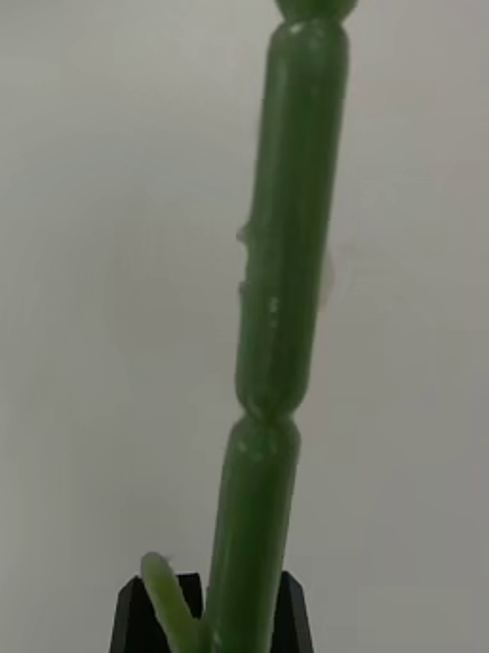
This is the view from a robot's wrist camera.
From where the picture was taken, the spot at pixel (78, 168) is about 43.6 cm away.
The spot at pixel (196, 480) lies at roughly 35.2 cm from the camera.
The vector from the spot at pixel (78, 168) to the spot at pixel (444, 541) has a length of 28.3 cm.
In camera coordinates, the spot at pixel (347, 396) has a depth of 32.0 cm.
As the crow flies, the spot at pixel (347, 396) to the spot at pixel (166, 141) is 17.6 cm.
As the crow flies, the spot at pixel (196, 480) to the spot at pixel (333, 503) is 6.8 cm.
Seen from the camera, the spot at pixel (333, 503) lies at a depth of 31.5 cm.
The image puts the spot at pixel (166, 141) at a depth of 40.2 cm.
